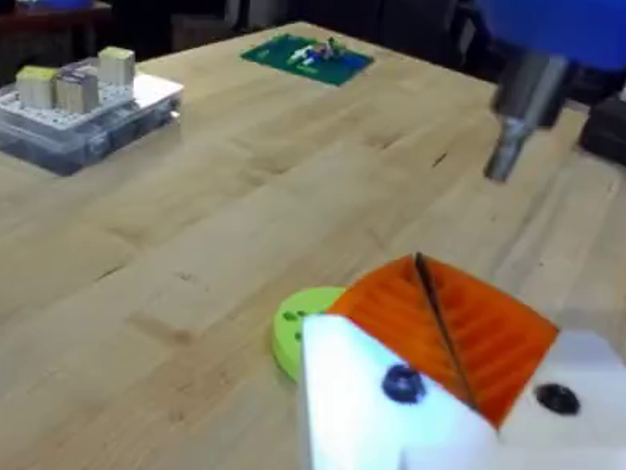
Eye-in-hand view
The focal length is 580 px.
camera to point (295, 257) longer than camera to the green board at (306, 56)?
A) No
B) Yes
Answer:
A
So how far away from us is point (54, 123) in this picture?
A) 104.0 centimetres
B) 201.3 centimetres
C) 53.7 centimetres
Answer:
C
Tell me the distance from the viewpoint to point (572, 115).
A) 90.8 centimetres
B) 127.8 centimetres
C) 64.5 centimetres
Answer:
A
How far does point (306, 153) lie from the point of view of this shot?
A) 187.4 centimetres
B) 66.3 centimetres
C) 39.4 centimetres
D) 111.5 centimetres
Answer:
B
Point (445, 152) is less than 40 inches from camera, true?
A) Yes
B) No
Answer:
A
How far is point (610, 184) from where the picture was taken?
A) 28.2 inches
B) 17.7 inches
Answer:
A
